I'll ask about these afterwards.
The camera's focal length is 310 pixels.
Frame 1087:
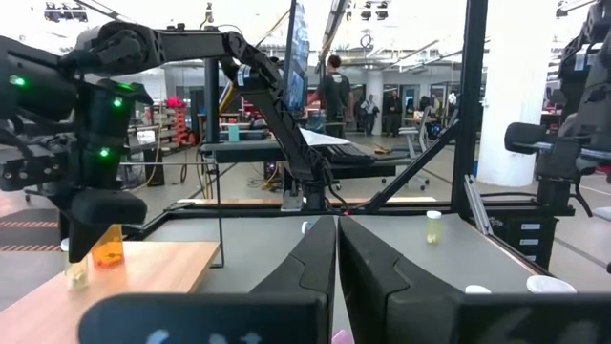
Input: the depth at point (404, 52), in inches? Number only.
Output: 158.4
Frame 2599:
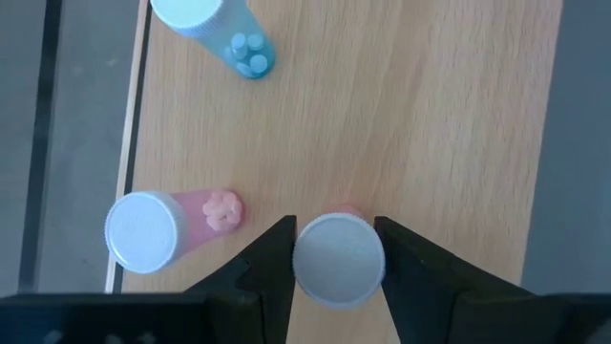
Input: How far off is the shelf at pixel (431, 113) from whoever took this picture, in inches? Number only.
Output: 5.5
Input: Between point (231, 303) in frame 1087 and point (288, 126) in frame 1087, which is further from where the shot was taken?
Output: point (288, 126) in frame 1087
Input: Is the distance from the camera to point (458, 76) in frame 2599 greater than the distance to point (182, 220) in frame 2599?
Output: Yes.
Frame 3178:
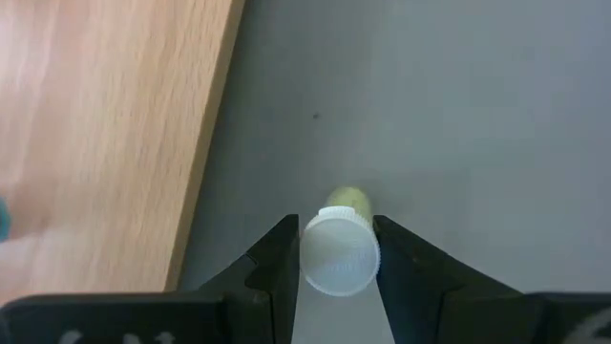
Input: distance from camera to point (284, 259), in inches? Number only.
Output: 3.0
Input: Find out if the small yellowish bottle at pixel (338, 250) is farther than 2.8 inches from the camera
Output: Yes.
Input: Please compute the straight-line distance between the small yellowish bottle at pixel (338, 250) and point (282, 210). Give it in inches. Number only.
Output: 2.7
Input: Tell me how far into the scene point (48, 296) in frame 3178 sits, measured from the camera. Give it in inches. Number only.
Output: 1.4
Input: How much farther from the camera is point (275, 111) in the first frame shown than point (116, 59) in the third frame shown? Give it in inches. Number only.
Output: 21.0
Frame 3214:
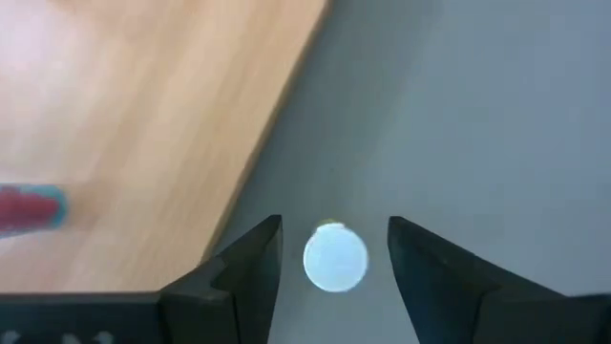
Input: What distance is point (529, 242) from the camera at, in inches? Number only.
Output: 6.9
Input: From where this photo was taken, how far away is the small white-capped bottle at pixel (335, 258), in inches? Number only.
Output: 4.5
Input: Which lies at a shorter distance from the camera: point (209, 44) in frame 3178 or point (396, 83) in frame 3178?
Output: point (209, 44) in frame 3178
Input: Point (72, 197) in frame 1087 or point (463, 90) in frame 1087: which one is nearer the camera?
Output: point (72, 197) in frame 1087
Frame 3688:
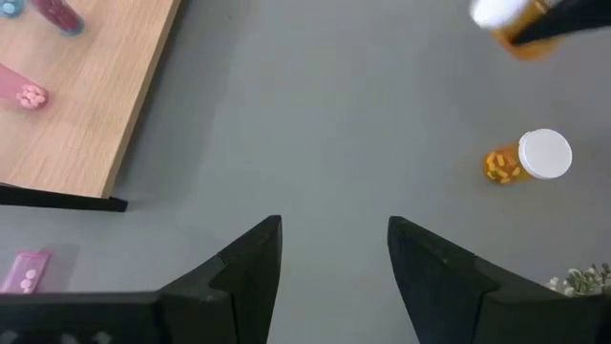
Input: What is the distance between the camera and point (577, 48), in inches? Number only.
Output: 14.8
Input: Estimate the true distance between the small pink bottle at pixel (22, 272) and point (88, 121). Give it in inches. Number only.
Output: 5.8
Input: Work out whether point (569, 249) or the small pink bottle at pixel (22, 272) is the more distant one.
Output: point (569, 249)
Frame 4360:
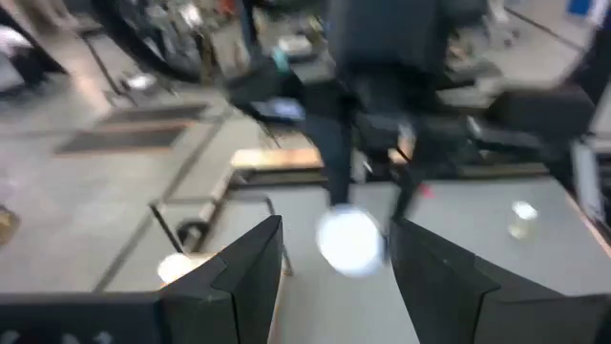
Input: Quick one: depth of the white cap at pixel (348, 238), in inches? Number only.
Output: 5.2
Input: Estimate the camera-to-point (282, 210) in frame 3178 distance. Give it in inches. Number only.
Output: 6.3
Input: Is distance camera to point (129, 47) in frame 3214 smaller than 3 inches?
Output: No.
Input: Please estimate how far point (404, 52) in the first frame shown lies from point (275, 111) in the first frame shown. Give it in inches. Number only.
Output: 154.0
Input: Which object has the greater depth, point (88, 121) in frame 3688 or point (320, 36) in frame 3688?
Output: point (320, 36) in frame 3688
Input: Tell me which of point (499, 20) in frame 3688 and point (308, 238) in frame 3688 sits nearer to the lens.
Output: point (499, 20) in frame 3688
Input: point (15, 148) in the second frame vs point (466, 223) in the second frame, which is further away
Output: point (15, 148) in the second frame
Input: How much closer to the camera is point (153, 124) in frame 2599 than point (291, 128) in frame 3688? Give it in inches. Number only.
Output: 6.4
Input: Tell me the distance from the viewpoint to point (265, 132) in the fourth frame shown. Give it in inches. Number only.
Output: 5.7
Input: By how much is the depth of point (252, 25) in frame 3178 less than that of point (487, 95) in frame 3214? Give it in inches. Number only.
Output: 1.0
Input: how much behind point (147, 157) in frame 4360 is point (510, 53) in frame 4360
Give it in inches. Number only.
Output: 16.7
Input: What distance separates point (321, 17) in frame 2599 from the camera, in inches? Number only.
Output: 5.8
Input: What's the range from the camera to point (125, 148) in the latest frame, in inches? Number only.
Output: 113.5
